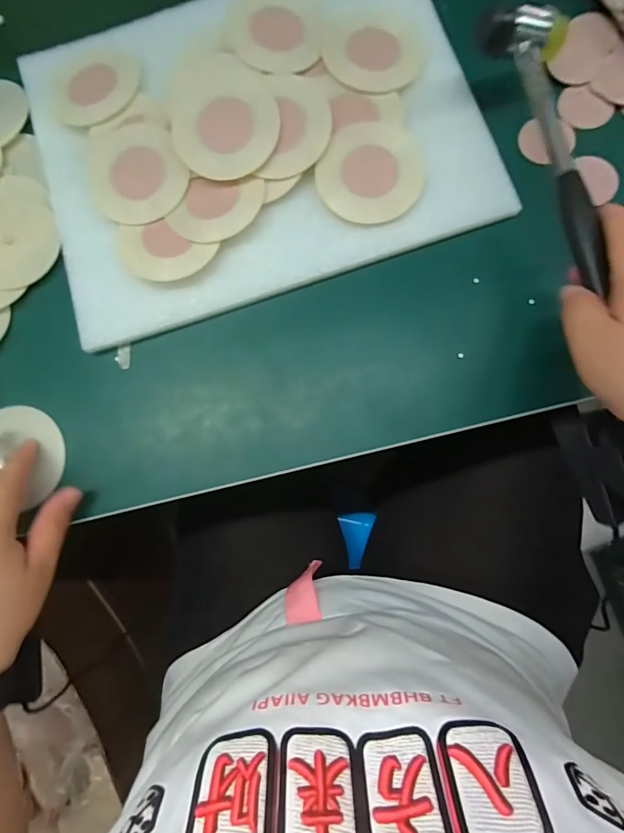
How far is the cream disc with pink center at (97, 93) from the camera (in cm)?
36.7
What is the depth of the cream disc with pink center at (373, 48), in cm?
34.9
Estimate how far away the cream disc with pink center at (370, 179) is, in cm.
33.4
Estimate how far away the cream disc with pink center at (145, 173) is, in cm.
34.7
